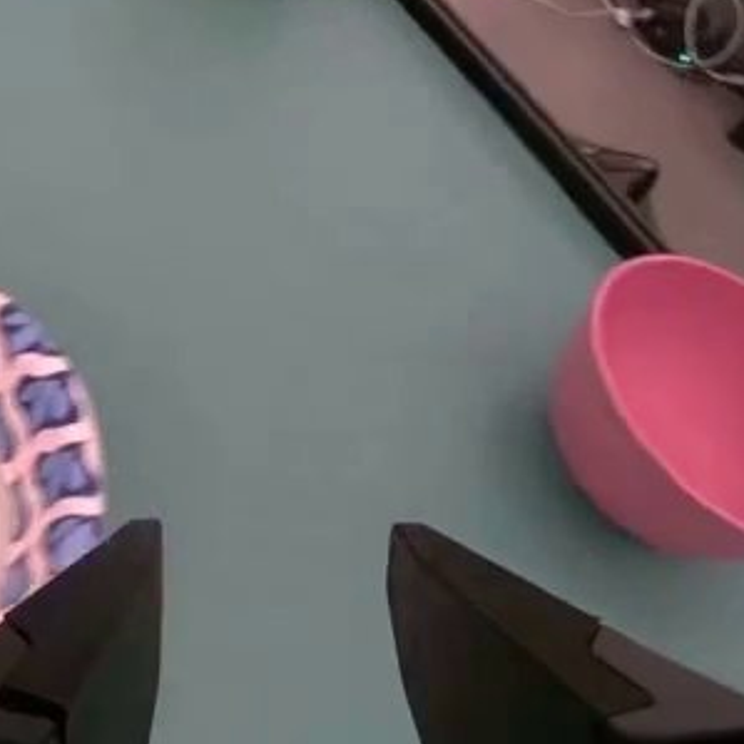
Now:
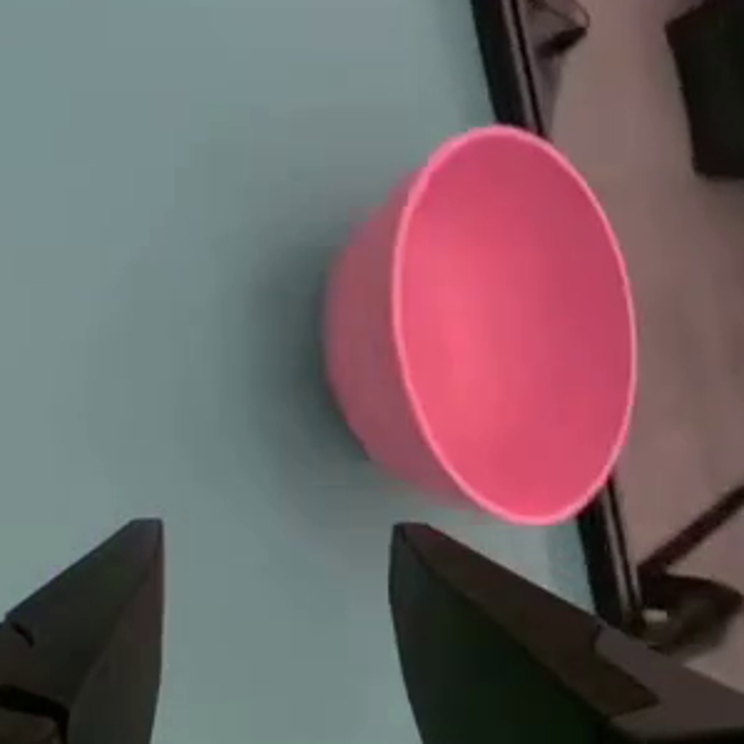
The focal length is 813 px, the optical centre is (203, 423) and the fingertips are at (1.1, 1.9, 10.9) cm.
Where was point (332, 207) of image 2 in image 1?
[532, 361]
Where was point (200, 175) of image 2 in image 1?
[422, 369]
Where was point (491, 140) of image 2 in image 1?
[636, 269]
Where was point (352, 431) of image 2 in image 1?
[615, 524]
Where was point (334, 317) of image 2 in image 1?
[564, 432]
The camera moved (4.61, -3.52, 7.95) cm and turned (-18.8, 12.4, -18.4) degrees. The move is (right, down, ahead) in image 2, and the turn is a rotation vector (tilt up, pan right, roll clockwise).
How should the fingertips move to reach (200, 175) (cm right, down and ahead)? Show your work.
Match in image 1: (422, 369)
Lens distortion: small
Without the rotation = (422, 369) rotated by (18.8, -12.4, 18.4) degrees = (300, 144)
Disparity in x = 300 - 200 = 100 px
Pixels from centre = 300 - 203 = 97 px
Depth = (focal length * move right - pixels from centre * move ahead) / disparity = (813 * 4.61 - 97 * 7.95) / 100 = (3747.93 - 771.15) / 100 = 2976.78 / 100 = 29.8 cm
Right of the camera = (x - centre x) * depth / focal length = (200 - 203) * 29.8 / 813 = -0.1 cm
Down from the camera = (y - centre y) * depth / focal length = (175 - 423) * 29.8 / 813 = -9.1 cm
From the fingertips = (right, down, depth) - fingertips = (-0.1, -9.1, 29.8) - (1.1, 1.9, 10.9) = (-1.2, -11.0, 18.9) cm
Is that point where the fingertips would close? no
